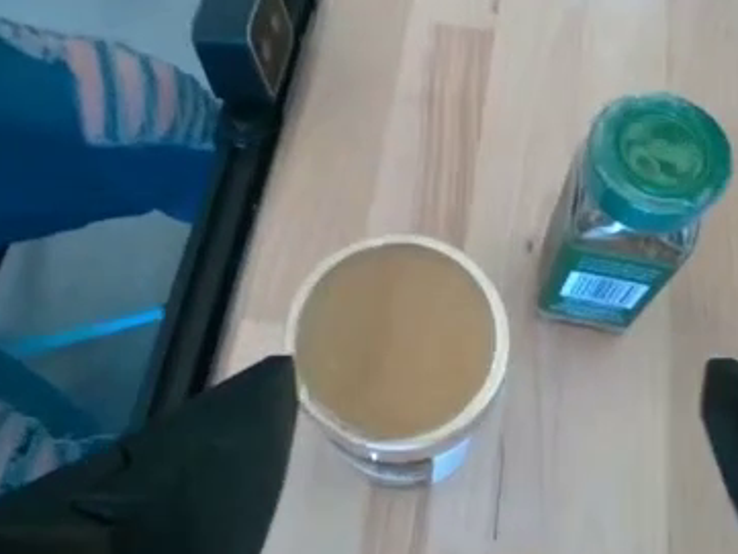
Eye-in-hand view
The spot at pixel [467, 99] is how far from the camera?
Roughly 33.5 centimetres.
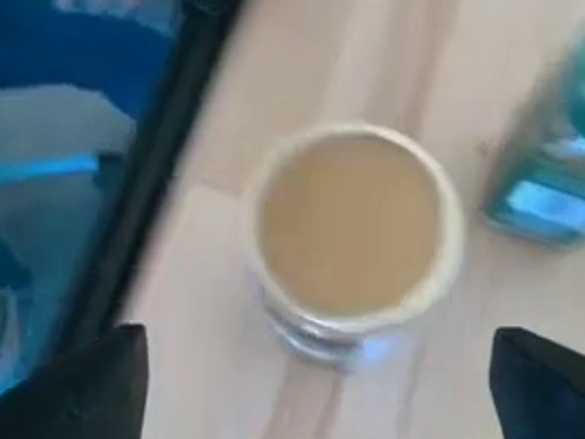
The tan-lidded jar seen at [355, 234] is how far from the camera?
Roughly 18.7 centimetres.
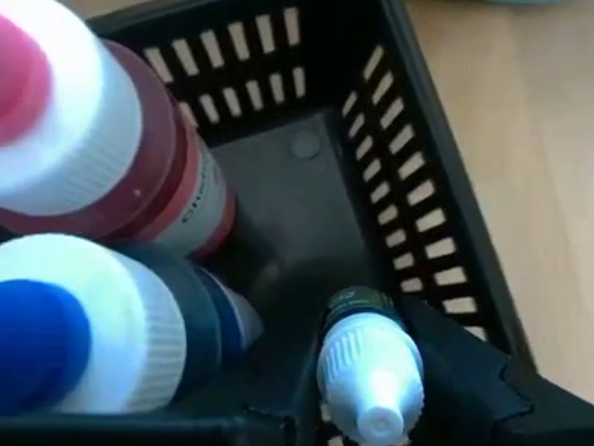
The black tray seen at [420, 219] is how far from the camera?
Roughly 11.9 centimetres.
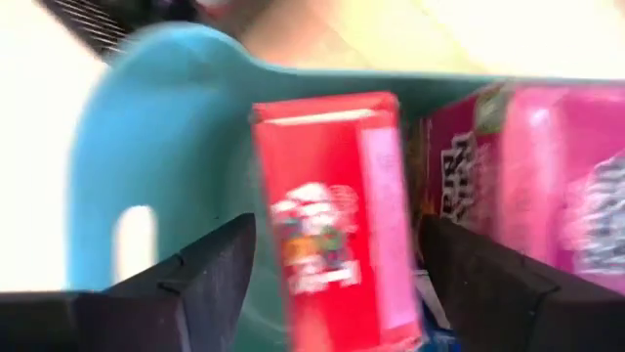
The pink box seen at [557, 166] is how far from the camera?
Roughly 8.4 centimetres.
